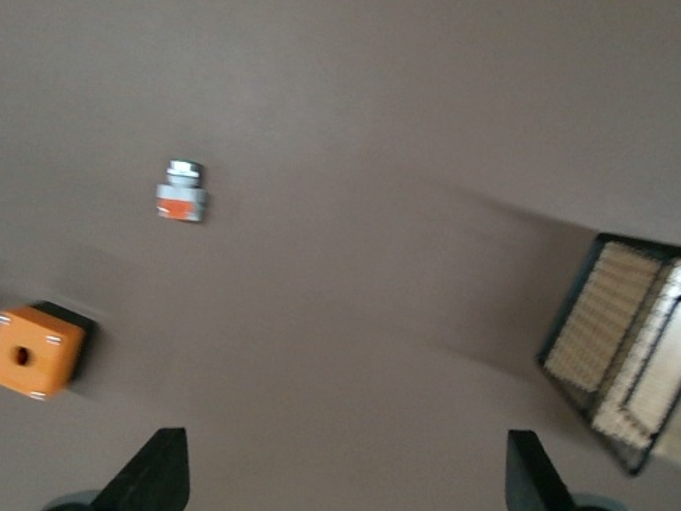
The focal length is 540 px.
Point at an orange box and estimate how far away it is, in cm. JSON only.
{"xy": [36, 341], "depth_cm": 55.6}
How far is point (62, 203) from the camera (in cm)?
60.3
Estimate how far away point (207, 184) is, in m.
0.59
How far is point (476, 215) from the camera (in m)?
0.58
